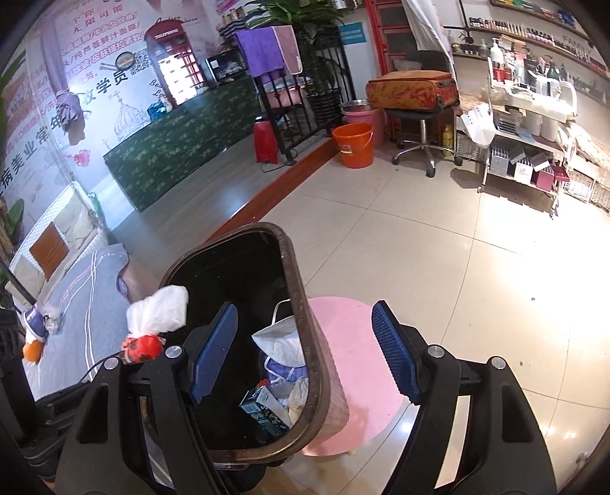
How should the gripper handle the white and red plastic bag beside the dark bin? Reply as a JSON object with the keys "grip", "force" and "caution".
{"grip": "pinch a gathered part of the bag between both fingers", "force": "gentle but firm enough to stop it slipping", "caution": "avoid tearing the thin plastic or snagging it on the bin rim"}
Say how far the orange bucket at pixel (x=353, y=145) is from the pink round stool at pixel (x=358, y=366). Use cm. Reply in plain English.
Roughly 135.4 cm in a straight line.
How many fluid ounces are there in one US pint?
16 fluid ounces
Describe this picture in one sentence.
A two-fingered black and blue gripper is held over an open dark bin with some litter in it, in a tiled room with a desk chair, an orange bucket, a cart of supplies and shelves of small bottles.
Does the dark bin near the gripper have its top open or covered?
Open
